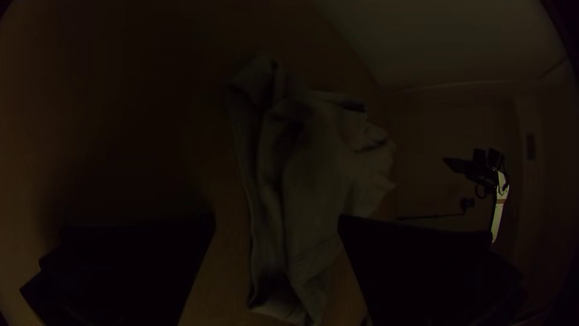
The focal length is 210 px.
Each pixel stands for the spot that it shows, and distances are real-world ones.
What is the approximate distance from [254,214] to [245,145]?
0.047 m

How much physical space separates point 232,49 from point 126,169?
12.1 cm

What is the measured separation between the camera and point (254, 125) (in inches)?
5.70

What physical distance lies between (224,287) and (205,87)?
0.436 feet

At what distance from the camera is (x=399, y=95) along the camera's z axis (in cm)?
107.6

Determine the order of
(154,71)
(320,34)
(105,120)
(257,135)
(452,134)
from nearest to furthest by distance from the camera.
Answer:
(105,120), (154,71), (257,135), (320,34), (452,134)

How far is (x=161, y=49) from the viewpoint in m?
0.100

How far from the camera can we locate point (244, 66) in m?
0.147

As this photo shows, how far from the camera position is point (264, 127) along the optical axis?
144mm

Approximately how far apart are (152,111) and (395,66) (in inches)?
34.52

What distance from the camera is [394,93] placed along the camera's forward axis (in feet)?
3.563

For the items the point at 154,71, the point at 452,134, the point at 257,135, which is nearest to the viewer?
the point at 154,71

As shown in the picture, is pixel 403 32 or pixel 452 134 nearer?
pixel 403 32

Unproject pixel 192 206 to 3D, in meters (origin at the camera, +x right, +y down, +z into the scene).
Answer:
(-0.048, 0.023, 0.110)

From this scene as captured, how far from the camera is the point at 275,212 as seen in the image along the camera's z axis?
150 millimetres

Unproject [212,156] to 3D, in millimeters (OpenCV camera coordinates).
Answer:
(-39, -6, 125)

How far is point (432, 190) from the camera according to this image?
3.446 feet

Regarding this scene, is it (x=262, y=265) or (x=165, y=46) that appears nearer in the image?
(x=165, y=46)

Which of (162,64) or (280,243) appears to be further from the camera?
(280,243)

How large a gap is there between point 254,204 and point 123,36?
142mm

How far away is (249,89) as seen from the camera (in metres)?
0.141

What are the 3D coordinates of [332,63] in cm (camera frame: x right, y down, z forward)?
(9.9, -17.9, 32.6)
